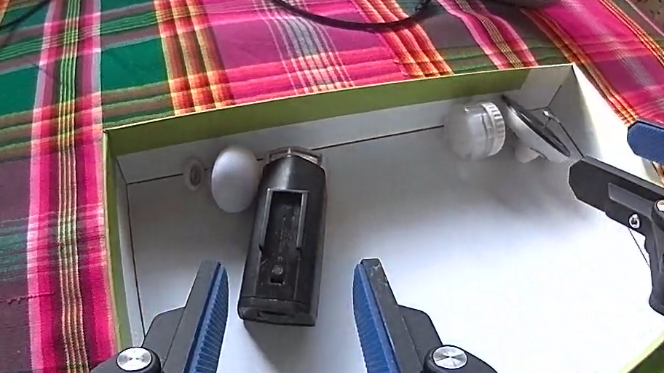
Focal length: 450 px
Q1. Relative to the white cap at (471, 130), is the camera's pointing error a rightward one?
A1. no

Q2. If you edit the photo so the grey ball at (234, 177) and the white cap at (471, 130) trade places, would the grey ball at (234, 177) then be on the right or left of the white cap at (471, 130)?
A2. right

